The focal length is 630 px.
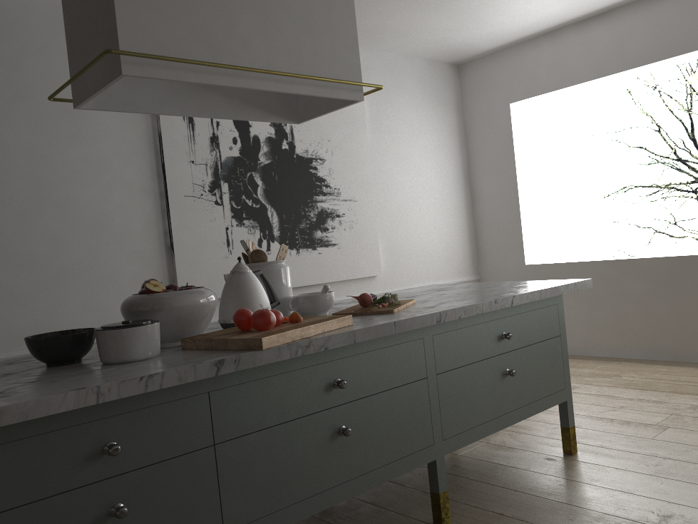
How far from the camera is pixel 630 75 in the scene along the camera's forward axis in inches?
171

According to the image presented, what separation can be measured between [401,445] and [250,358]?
0.69m

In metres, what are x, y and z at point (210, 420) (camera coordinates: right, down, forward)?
(-0.34, 0.39, 1.55)

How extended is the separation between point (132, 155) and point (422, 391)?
2162 mm

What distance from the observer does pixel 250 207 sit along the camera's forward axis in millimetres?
3793

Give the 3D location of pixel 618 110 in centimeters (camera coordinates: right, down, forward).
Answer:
(200, -112, 468)

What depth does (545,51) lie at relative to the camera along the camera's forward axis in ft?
15.2

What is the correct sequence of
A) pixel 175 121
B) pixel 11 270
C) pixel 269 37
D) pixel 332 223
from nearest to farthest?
pixel 269 37 < pixel 11 270 < pixel 175 121 < pixel 332 223

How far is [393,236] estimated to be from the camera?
463 centimetres

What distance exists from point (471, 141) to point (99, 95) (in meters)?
3.65

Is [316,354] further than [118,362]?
Yes

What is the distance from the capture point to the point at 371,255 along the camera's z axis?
4.42m

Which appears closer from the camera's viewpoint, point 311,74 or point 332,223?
point 311,74

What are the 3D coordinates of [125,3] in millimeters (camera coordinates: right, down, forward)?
(-614, -712, 1745)

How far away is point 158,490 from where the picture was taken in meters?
1.45

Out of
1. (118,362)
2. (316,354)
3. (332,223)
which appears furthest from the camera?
(332,223)

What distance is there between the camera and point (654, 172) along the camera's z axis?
453cm

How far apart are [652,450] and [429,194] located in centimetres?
274

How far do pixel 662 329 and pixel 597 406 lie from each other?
4.07 feet

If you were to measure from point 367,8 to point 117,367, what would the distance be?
9.76 ft

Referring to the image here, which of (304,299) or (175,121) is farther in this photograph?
(175,121)

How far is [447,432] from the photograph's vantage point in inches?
83.1

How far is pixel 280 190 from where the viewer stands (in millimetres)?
3942
